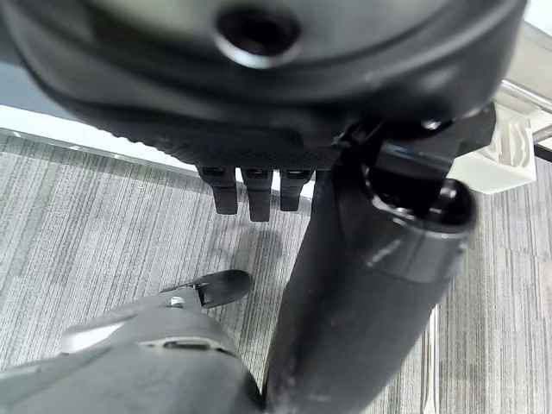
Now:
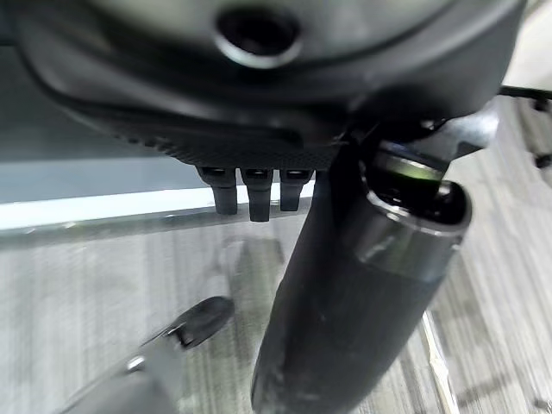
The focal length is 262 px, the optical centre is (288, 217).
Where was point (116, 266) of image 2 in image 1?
[165, 212]
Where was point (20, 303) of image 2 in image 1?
[75, 214]
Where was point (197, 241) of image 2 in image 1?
[240, 214]
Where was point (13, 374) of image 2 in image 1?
[47, 274]
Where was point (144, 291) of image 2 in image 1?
[181, 243]
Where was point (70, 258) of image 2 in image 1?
[129, 190]
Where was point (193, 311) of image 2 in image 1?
[217, 276]
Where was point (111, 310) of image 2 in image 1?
[149, 248]
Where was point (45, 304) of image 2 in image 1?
[96, 223]
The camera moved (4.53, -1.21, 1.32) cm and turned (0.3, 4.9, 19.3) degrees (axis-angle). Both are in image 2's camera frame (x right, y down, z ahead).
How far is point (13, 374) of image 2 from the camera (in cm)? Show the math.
Same point in image 1: (47, 274)
Lens distortion: too large to triangulate
Depth ≈ 44.8 cm
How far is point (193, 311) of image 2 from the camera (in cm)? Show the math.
Same point in image 1: (217, 276)
Lens distortion: small
Without the rotation = (217, 276) rotated by (-0.3, -4.9, -19.3) degrees = (217, 303)
Shift in x = 217 - 193 = 24 px
Pixels from centre = 217 - 288 = -71 px
Depth = (focal length · move right - pixels from centre · move ahead) / shift = (262 · 4.53 - (-71) · 1.32) / 24 = (1186.86 - (-93.72)) / 24 = 1280.58 / 24 = 53.4 cm
